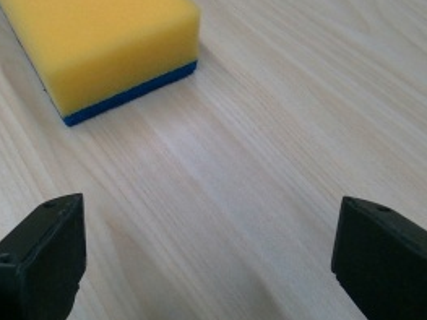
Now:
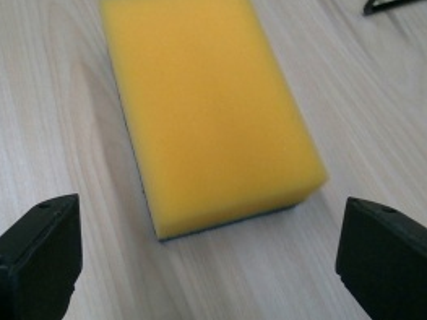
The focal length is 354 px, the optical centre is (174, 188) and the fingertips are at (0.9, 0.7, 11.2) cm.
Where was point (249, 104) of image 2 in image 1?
out of view
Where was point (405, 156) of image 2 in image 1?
[285, 16]
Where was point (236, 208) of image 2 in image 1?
[125, 53]
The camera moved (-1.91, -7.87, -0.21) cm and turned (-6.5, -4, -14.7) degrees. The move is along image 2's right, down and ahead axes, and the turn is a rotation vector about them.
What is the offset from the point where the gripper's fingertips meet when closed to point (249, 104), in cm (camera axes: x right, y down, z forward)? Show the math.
Same point in image 1: out of view, so can't triangulate
Estimated depth: about 14.5 cm
Right of the camera = (x - centre x) * depth / focal length = (249 - 174) * 14.5 / 354 = 3.1 cm
Down from the camera = (y - centre y) * depth / focal length = (104 - 188) * 14.5 / 354 = -3.4 cm
From the fingertips = (right, down, depth) - fingertips = (3.1, -3.4, 14.5) - (0.9, 0.7, 11.2) = (2.2, -4.1, 3.3) cm
Would closing now pinch that exact spot? no
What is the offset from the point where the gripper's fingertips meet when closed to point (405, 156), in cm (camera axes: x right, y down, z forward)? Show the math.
Same point in image 1: (285, 16)
Lens distortion: small
Without the rotation = (285, 16) rotated by (6.5, 4, 14.7) degrees = (370, -1)
Shift in y = -1 - 156 = -157 px
Pixels from centre = -1 - 188 = -189 px
Depth = (focal length * move down - pixels from centre * move ahead) / shift = (354 * (-7.87) - (-189) * (-0.21)) / (-157) = (-2785.98 - 39.69) / (-157) = -2825.67 / (-157) = 18.0 cm
Right of the camera = (x - centre x) * depth / focal length = (405 - 174) * 18.0 / 354 = 11.7 cm
Down from the camera = (y - centre y) * depth / focal length = (156 - 188) * 18.0 / 354 = -1.6 cm
From the fingertips = (right, down, depth) - fingertips = (11.7, -1.6, 18.0) - (0.9, 0.7, 11.2) = (10.8, -2.3, 6.8) cm
Would closing now pinch that exact spot? no
